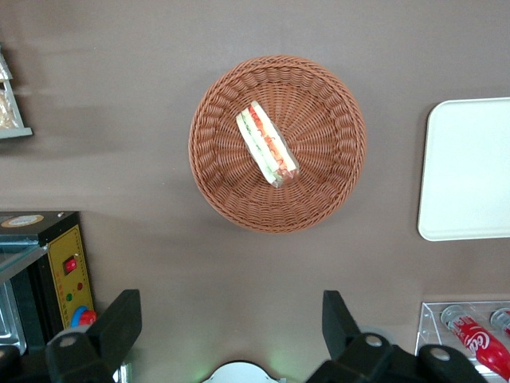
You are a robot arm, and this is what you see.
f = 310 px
### What translation of the gripper, in its own frame, lands the fingertips on the round reddish-brown wicker basket at x=314, y=111? Give it in mm.
right 113 mm, up 134 mm, forward 398 mm

